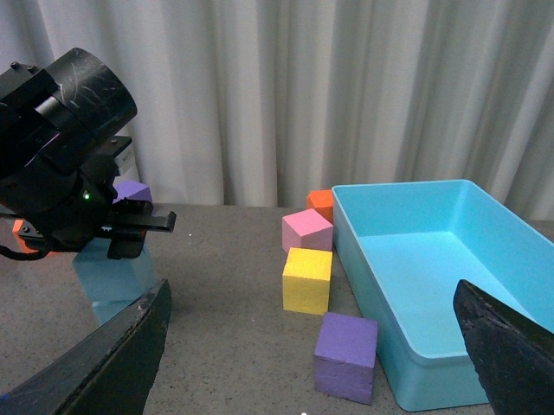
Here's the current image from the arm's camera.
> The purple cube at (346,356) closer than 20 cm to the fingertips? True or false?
false
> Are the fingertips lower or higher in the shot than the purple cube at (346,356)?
higher
